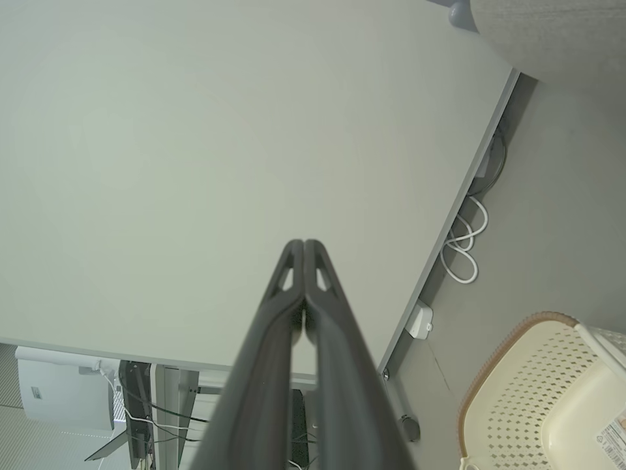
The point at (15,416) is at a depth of 177.4cm.
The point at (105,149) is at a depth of 60.2cm.
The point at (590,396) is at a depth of 44.2cm.
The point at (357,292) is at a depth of 82.2cm.
